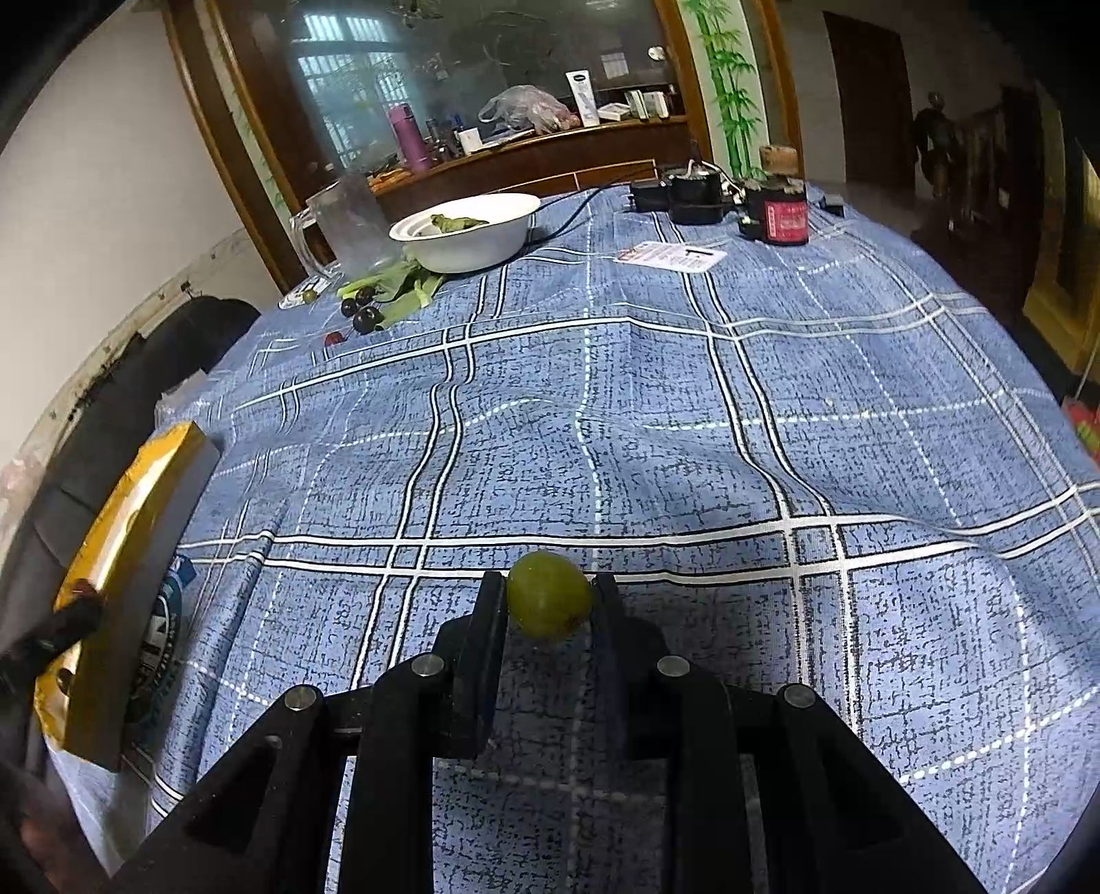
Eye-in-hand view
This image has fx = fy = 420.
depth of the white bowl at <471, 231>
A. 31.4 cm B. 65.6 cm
A
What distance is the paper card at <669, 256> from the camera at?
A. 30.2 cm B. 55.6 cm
A
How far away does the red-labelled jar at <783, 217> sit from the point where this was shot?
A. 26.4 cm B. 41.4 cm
A
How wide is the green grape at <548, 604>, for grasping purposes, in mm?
24 mm
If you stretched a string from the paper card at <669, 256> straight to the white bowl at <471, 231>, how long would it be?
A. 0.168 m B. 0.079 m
A
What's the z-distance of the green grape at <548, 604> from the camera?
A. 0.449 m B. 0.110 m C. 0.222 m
B
